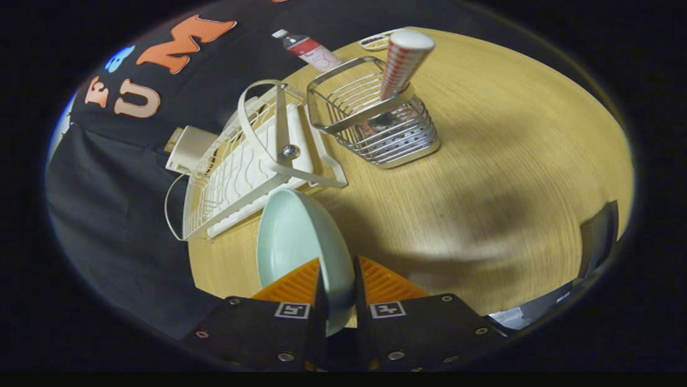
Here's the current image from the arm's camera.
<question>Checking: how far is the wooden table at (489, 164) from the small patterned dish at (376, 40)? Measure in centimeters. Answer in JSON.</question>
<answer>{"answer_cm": 37}</answer>
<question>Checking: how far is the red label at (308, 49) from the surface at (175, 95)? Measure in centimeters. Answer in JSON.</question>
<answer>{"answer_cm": 60}</answer>
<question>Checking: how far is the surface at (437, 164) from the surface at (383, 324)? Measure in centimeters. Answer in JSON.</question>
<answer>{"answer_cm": 17}</answer>
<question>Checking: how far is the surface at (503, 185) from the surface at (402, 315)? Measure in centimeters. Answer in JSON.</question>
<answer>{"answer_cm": 15}</answer>
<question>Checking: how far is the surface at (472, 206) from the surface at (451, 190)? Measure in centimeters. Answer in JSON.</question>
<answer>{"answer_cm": 3}</answer>
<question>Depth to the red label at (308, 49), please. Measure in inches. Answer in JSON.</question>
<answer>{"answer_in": 12}</answer>
